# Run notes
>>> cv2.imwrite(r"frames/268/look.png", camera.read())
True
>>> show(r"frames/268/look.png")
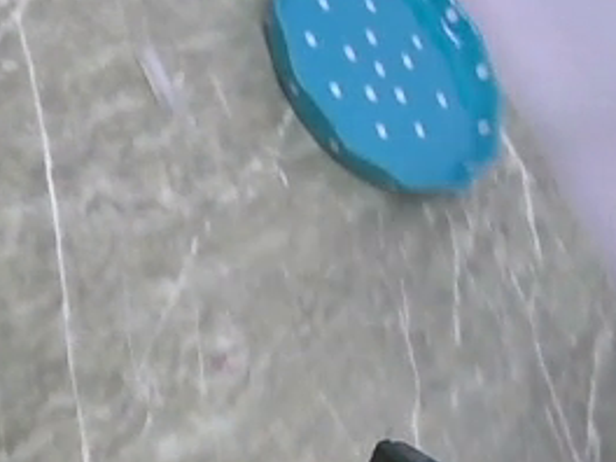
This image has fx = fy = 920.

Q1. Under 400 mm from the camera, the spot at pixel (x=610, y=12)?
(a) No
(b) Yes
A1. a

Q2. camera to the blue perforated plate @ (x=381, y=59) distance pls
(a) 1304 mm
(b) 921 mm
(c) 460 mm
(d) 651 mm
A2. d

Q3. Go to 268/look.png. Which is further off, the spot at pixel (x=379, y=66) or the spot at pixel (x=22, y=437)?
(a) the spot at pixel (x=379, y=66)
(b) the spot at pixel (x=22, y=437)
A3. a

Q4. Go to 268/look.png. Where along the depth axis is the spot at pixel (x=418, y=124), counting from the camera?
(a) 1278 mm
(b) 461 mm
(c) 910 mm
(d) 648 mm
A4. d

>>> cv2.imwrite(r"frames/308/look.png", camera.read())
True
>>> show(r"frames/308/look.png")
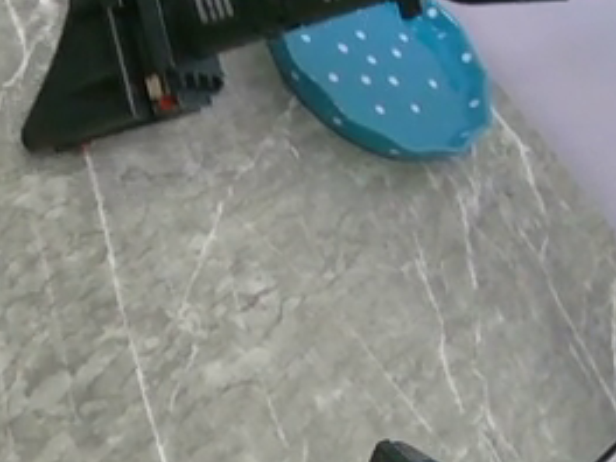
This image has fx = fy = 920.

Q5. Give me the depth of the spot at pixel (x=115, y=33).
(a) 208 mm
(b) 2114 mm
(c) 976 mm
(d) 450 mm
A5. d

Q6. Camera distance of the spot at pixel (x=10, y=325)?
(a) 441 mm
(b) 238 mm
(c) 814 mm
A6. a

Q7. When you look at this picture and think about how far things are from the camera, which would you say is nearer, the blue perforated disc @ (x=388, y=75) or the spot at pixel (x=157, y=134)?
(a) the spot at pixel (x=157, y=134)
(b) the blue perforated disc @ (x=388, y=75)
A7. a

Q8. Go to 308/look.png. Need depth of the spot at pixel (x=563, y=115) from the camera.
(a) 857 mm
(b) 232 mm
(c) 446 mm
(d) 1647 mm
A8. a

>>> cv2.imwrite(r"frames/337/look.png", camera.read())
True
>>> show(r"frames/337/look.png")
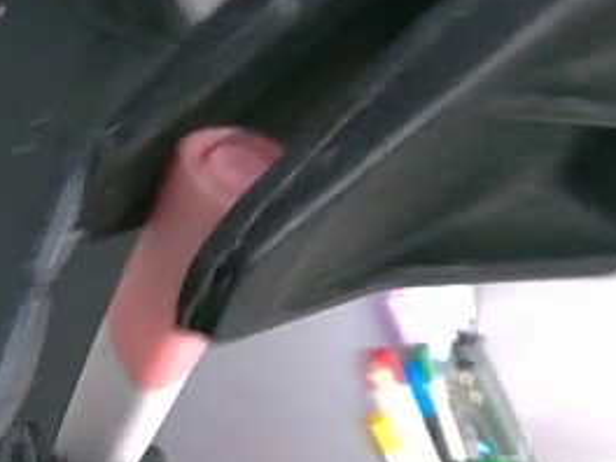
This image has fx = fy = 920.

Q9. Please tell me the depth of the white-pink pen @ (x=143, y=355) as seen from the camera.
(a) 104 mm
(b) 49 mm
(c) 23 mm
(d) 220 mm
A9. a

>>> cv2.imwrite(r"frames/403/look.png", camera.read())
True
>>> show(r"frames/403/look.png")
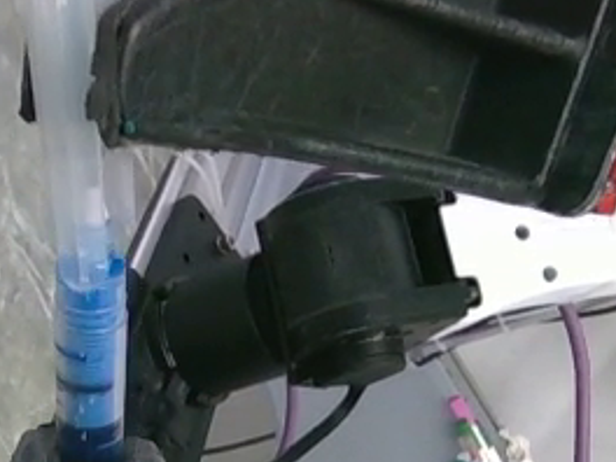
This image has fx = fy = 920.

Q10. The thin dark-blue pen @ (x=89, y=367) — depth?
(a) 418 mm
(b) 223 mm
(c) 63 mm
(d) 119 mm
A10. d

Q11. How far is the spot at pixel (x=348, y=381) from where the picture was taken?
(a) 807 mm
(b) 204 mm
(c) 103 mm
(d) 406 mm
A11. d

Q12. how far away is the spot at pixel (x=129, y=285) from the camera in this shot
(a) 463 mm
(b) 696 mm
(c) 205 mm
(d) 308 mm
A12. a

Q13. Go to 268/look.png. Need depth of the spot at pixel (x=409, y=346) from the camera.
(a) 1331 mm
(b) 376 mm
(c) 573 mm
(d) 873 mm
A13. c

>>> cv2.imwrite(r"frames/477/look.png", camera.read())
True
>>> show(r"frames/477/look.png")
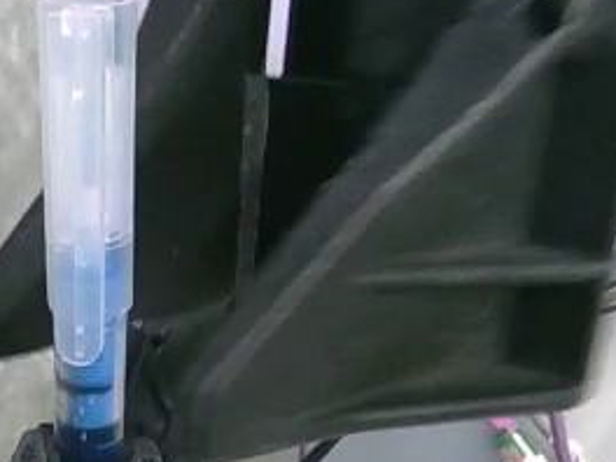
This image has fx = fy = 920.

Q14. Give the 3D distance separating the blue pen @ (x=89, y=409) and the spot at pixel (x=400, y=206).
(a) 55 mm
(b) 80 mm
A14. a

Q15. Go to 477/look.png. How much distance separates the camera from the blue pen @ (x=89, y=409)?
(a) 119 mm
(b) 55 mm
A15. a

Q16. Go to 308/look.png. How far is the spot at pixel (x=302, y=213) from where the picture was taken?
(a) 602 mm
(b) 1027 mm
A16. a

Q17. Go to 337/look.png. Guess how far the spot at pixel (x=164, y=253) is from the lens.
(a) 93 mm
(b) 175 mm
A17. a

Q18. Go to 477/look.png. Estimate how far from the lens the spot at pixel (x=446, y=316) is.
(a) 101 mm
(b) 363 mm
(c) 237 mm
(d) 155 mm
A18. d

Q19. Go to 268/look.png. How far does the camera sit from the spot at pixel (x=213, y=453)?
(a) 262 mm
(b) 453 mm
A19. b

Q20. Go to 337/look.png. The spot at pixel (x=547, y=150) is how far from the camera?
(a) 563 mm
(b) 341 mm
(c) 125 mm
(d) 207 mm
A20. c

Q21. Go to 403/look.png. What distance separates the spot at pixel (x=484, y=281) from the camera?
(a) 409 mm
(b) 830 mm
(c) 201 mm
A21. a

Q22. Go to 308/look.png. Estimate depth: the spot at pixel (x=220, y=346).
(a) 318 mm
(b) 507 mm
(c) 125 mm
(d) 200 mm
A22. b

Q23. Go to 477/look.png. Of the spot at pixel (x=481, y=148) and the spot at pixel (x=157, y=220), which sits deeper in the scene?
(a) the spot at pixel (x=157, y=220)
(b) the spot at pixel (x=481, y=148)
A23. a

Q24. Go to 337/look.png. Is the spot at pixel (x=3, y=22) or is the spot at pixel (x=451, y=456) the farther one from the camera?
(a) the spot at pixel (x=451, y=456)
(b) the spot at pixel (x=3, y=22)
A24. a

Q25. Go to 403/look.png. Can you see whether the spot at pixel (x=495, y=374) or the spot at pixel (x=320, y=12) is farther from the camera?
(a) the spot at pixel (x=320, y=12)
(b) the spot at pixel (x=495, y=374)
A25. b

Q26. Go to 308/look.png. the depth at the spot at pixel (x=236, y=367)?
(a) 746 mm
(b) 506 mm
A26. b

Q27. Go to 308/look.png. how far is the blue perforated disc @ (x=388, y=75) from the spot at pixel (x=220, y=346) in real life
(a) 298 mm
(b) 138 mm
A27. a

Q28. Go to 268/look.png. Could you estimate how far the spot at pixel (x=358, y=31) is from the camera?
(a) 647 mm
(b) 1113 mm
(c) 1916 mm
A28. a

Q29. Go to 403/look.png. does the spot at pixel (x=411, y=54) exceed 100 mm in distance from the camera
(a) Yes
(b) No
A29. a

